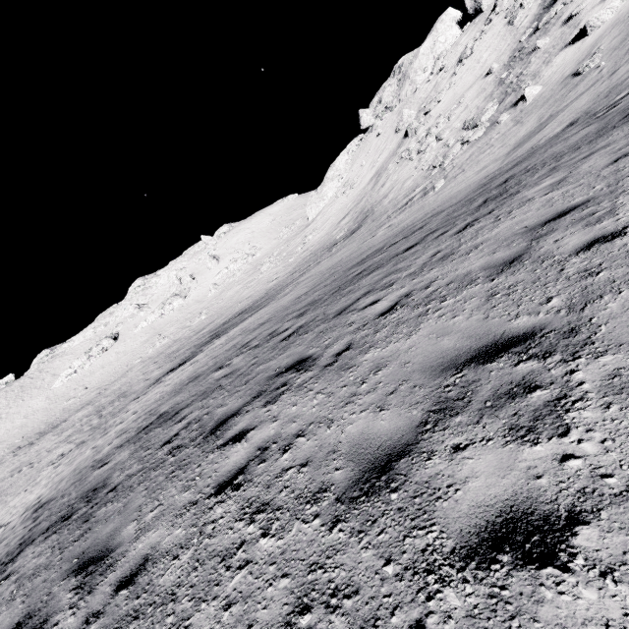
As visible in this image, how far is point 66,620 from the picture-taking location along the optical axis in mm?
3441

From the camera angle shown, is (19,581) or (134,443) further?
(134,443)

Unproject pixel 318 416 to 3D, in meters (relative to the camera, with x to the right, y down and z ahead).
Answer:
(0.06, 1.35, 4.16)

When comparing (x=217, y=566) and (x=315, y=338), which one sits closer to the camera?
(x=217, y=566)

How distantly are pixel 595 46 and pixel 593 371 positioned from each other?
928 inches

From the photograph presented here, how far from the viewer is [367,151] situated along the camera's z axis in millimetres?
48719

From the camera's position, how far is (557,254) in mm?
4422

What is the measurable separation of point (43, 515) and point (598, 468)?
12.8m

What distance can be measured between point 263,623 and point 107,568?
3.00 metres

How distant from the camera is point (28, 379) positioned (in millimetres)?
61469

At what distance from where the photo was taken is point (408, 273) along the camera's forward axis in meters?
7.91

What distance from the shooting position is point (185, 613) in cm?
259

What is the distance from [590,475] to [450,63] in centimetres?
4771

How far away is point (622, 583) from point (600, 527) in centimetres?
25

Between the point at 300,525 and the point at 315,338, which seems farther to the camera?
the point at 315,338

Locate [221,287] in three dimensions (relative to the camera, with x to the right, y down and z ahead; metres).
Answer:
(-16.56, -4.82, 56.06)

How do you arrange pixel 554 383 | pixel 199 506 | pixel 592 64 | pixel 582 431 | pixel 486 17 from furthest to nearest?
pixel 486 17
pixel 592 64
pixel 199 506
pixel 554 383
pixel 582 431

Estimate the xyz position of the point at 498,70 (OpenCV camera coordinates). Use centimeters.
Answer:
(1491, -1977, 2545)

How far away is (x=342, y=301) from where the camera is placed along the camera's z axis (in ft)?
31.2

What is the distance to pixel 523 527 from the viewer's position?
179 cm

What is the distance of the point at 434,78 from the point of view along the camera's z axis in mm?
38625

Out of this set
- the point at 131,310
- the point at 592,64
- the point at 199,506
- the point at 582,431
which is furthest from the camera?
the point at 131,310

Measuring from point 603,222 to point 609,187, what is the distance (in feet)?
5.68
